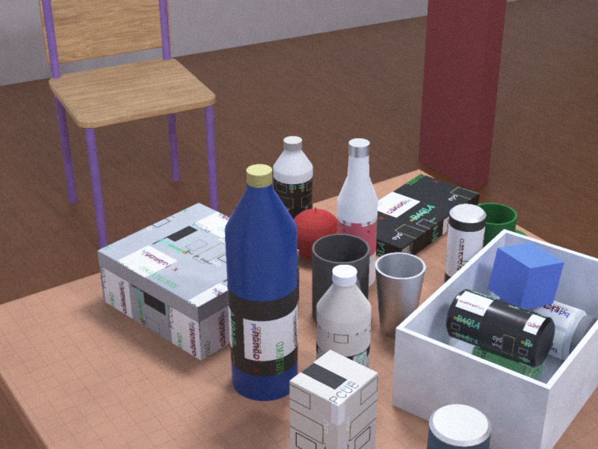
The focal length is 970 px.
### For this image, determine the depth of pixel (x=334, y=355). (Unit: m)
Roughly 1.12 metres

### Let me know the depth of pixel (x=315, y=163). (Unit: m)
Roughly 3.64 metres

### The bottle located at (x=344, y=318) is how far from the camera in m?
Roughly 1.19 metres

### I'd like to know the distance between the cup located at (x=398, y=290) and the bottle located at (x=344, y=318). (Unit: m)
Roughly 0.15 metres

